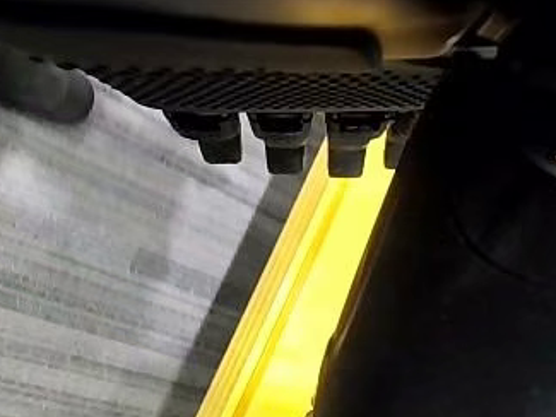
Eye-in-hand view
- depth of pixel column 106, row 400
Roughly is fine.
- Approximately 23 in.
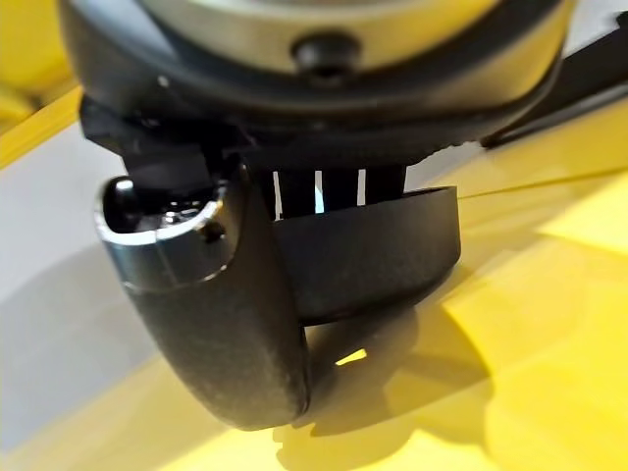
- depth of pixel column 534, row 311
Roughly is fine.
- Approximately 3 in.
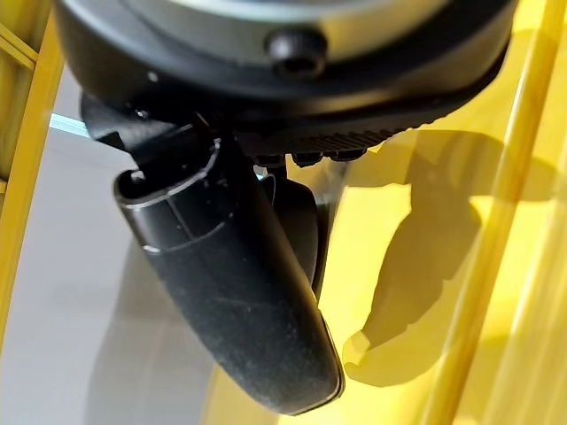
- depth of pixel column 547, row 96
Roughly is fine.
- Approximately 3 in.
